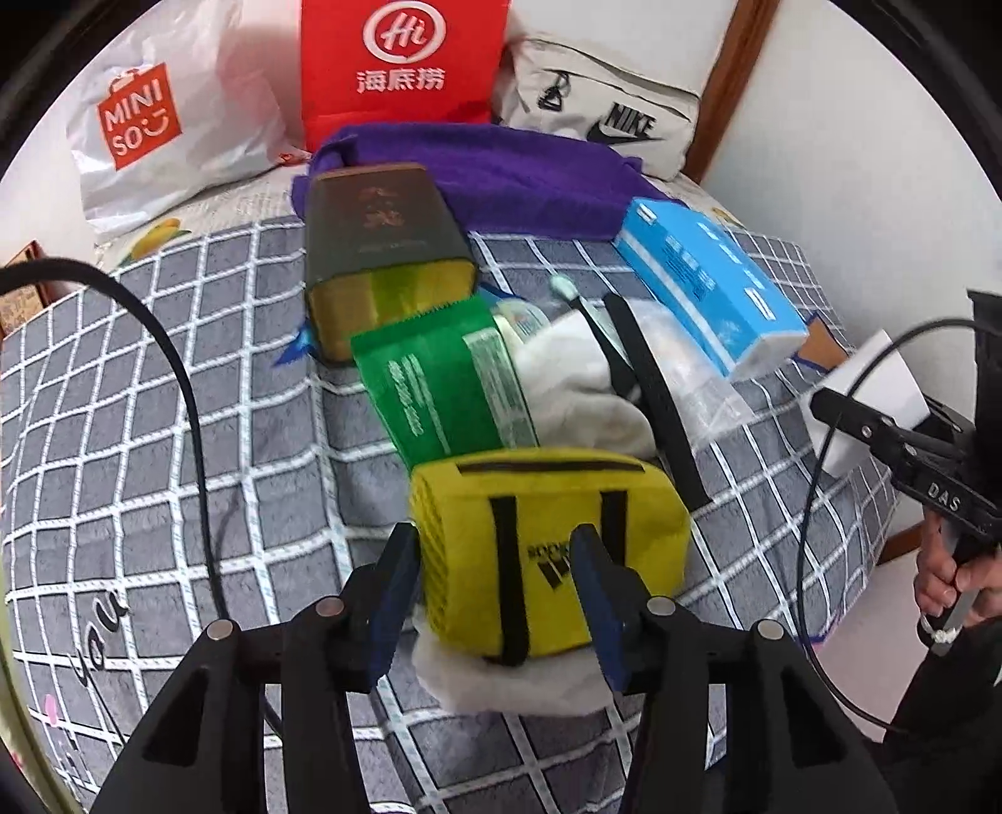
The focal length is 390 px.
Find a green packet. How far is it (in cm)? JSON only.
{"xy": [439, 380], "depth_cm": 13.4}
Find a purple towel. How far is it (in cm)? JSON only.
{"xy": [593, 182], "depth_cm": 36.0}
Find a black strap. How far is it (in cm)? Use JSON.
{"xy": [506, 515], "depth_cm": 11.9}
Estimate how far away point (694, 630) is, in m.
0.063
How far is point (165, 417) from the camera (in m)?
0.152
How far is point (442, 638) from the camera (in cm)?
11.3
